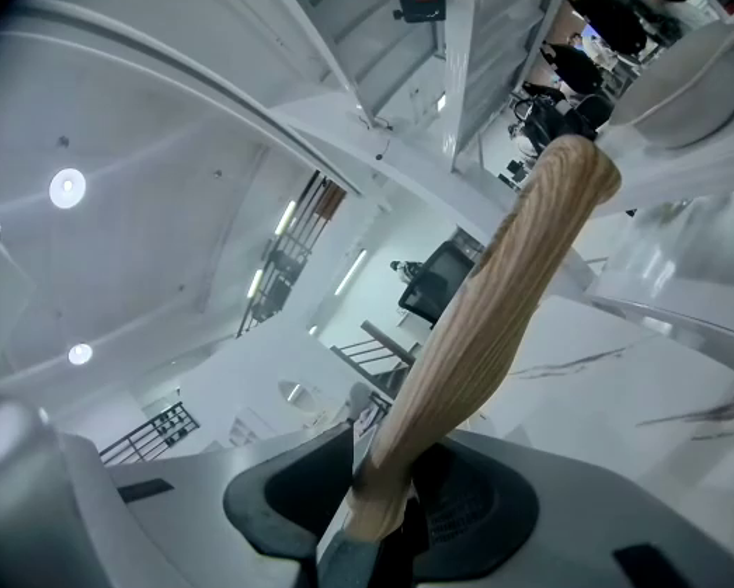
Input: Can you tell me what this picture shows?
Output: A tilted wrist-camera view shows a gripper with dark fingers around a wood-grained handle in a bright white room with ceiling lights, railings and dark office chairs.
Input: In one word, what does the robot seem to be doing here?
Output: Grasping
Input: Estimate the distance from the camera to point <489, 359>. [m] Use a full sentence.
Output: The camera's distance to point <489, 359> comes out to 0.06 metres.
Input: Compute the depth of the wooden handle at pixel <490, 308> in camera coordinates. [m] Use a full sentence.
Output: The depth at the wooden handle at pixel <490, 308> is 0.05 metres.
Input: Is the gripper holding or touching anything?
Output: Yes, it is holding a brown wooden handle between its dark fingers.
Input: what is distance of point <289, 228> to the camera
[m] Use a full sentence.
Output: Point <289, 228> sits 4.09 metres from the camera.
